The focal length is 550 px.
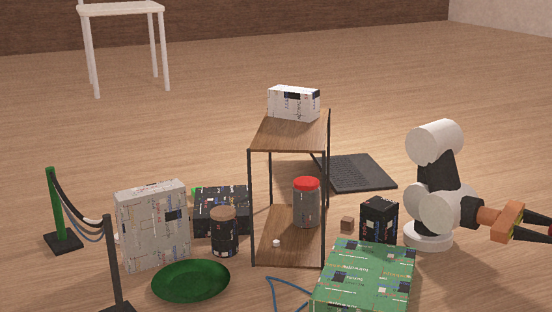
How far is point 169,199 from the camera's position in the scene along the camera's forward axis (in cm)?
133.5

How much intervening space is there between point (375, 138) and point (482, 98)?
865 millimetres

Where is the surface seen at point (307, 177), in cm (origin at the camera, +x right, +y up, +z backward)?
(8.8, -6.1, -152.9)

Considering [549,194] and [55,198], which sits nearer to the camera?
[55,198]

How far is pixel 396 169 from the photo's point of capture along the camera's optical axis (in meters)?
1.93

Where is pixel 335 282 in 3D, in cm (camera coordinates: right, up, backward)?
(13.1, -27.9, -120.5)

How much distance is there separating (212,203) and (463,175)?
879 millimetres

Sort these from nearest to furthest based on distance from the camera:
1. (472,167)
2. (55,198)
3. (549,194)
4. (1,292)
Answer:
1. (1,292)
2. (55,198)
3. (549,194)
4. (472,167)

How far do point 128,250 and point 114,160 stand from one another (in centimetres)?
82.0

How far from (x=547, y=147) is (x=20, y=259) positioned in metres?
1.86

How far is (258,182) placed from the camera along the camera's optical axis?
6.059ft

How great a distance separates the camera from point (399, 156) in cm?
204.3

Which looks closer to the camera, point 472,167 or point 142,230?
point 142,230

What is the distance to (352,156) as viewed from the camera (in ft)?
6.63

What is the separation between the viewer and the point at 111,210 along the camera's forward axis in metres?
1.68

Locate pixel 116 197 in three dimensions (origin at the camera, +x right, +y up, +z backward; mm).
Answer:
(-375, -99, -1290)

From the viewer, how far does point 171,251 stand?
1.38m

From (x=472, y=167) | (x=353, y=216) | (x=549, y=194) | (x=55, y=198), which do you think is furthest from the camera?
(x=472, y=167)

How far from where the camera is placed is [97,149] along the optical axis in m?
2.19

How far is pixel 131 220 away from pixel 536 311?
92.7cm

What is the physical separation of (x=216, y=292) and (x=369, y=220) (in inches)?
16.48

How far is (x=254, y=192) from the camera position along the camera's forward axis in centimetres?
177.4
